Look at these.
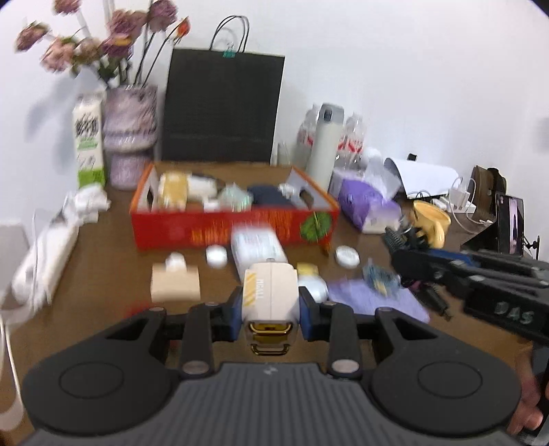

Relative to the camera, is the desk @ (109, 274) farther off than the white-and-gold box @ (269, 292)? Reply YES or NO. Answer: YES
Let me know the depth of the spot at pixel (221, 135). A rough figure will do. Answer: 53 cm
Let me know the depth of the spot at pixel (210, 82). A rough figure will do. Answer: 47 cm
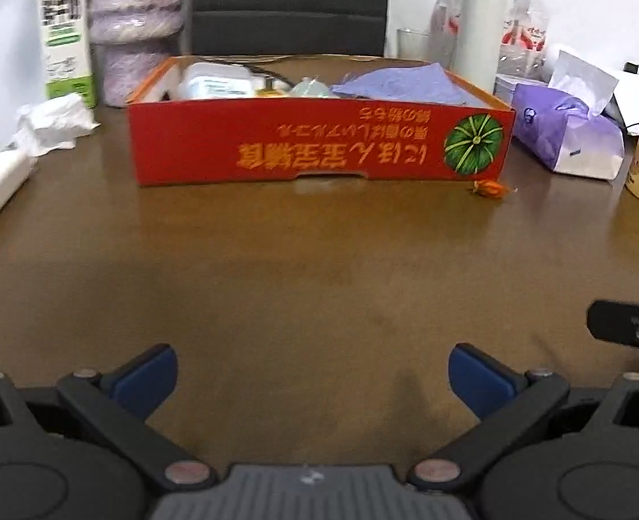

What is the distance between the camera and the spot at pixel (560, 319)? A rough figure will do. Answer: 22 cm
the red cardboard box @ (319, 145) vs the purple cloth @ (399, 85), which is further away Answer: the purple cloth
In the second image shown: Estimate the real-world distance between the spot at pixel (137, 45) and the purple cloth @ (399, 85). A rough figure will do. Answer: 33 cm
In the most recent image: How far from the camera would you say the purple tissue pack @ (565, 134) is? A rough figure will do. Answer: 37 cm
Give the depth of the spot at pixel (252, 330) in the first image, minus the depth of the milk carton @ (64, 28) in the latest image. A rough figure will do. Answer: -32 cm
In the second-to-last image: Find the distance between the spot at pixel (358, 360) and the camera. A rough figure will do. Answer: 6 cm
